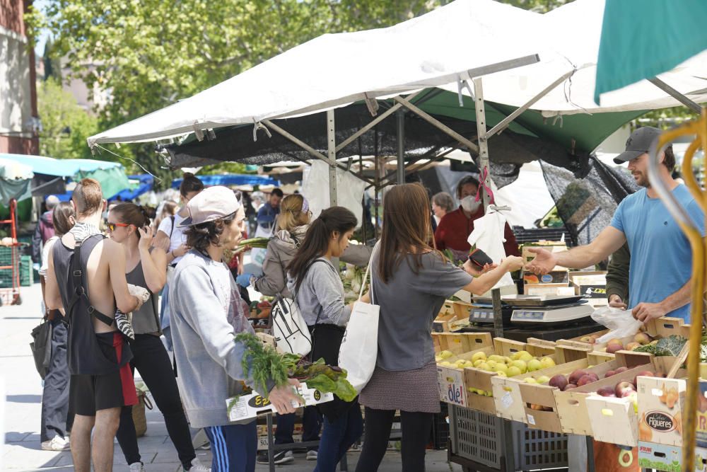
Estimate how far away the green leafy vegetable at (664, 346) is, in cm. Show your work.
Opposite edges: (637, 347), (684, 346)
Physical size ≈ 23.7 cm
Apparent size = sqrt((684 - 637)^2 + (347 - 346)^2) = 47 px
Focal length ≈ 860 px
Distance = focal length * physical size / apparent size = 860 * 23.7 / 47 = 433.7 cm
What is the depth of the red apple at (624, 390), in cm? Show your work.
Opposite edges: (615, 389), (636, 390)
Physical size ≈ 10.0 cm
Apparent size = sqrt((636 - 615)^2 + (390 - 389)^2) = 21 px
Distance = focal length * physical size / apparent size = 860 * 10.0 / 21 = 409.5 cm
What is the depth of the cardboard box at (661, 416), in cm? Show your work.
Opposite edges: (661, 377), (661, 444)
Physical size ≈ 29.4 cm
Apparent size = 444 - 377 = 67 px
Distance = focal length * physical size / apparent size = 860 * 29.4 / 67 = 377.4 cm
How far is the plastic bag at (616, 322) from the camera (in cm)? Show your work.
Opposite edges: (595, 321), (640, 321)
Physical size ≈ 26.3 cm
Apparent size = 640 - 595 = 45 px
Distance = focal length * physical size / apparent size = 860 * 26.3 / 45 = 502.6 cm
